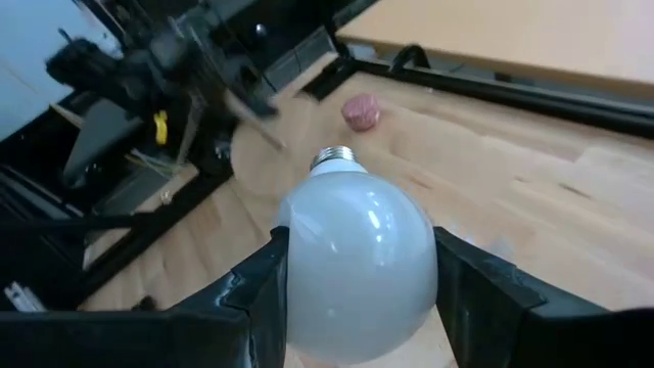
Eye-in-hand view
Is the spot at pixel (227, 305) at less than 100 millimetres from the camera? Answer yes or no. yes
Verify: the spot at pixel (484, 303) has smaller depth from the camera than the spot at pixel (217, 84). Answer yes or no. yes
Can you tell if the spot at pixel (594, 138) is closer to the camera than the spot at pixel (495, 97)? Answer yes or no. yes
